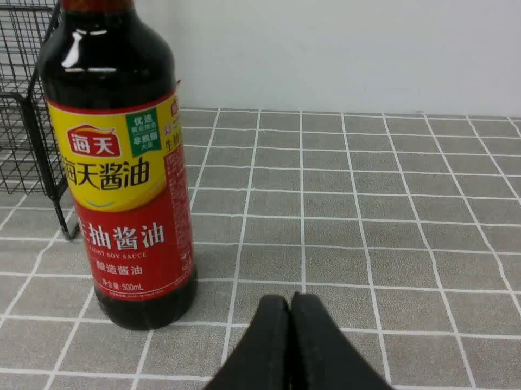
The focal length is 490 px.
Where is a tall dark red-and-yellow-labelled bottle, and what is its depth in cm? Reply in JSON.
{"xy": [105, 57], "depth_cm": 21.3}
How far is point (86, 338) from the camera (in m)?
0.311
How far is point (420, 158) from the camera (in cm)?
51.6
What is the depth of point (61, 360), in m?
0.297
